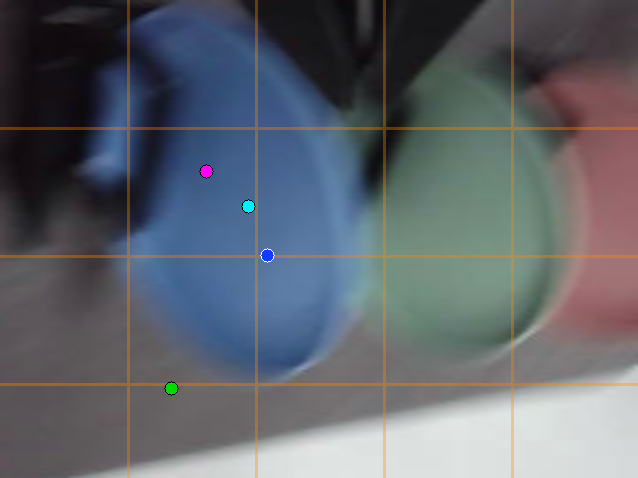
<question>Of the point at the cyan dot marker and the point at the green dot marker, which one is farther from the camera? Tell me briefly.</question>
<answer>The point at the green dot marker is further.</answer>
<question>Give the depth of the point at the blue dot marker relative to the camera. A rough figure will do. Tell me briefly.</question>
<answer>Maybe 0.44 meters.</answer>
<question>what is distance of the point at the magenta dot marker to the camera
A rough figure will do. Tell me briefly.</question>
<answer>The camera is 0.46 meters from the point at the magenta dot marker.</answer>
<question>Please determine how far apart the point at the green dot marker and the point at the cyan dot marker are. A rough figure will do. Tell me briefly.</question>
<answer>They're about 0.31 meters apart.</answer>
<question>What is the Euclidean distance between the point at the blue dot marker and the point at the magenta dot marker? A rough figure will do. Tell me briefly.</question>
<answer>About 0.06 meters.</answer>
